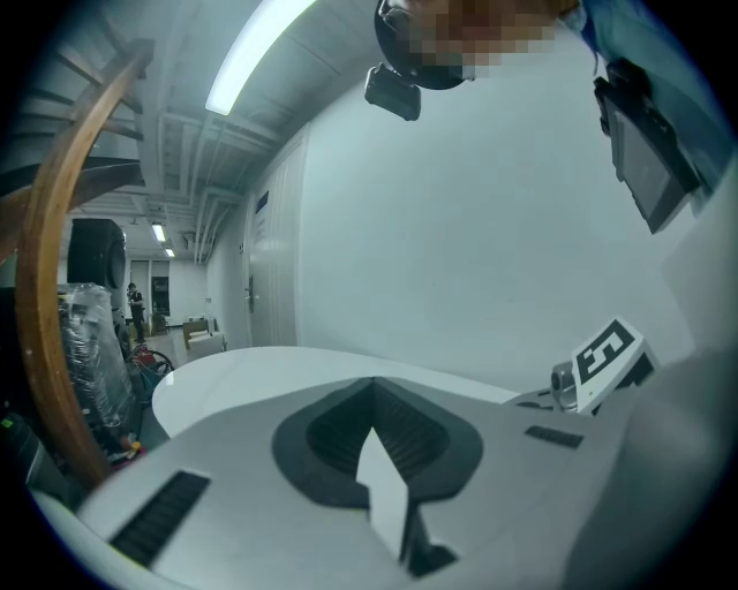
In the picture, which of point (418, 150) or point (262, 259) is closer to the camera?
point (418, 150)

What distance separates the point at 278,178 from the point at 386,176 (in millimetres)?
854

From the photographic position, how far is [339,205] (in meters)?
0.588

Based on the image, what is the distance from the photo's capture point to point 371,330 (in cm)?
52.9

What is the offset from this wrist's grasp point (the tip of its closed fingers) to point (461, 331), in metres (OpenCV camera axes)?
(0.209, 0.034, 0.263)

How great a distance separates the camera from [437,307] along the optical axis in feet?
1.332

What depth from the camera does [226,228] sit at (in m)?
1.844

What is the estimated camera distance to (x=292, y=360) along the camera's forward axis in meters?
0.514

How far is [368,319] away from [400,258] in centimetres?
21.1

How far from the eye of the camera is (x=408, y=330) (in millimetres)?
456

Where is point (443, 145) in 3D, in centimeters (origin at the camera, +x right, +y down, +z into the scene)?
(19.7, -39.3, 35.6)

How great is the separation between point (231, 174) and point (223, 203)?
0.440 meters

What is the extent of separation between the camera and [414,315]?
0.444m

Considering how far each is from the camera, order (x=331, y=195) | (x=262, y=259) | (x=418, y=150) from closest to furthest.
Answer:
(x=418, y=150) < (x=331, y=195) < (x=262, y=259)

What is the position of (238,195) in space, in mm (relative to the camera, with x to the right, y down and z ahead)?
(-1362, -1032, 1421)

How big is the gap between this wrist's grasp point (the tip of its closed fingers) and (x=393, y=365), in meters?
0.394

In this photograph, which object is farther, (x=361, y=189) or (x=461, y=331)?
(x=361, y=189)

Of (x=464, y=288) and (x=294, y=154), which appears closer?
(x=464, y=288)

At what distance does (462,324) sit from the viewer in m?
0.371

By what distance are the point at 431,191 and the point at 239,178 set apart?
6.272ft

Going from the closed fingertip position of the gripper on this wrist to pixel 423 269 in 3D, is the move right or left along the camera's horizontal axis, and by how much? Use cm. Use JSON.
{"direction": "right", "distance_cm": 13.0}

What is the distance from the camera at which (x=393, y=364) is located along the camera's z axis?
18.74 inches

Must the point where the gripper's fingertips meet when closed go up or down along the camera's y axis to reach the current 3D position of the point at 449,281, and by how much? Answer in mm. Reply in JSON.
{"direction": "up", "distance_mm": 82}

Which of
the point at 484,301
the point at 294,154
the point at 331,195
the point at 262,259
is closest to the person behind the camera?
the point at 484,301

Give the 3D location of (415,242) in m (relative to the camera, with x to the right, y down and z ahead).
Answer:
(0.121, -0.133, 0.430)

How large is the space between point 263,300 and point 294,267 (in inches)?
19.16

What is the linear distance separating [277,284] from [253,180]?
1.143m
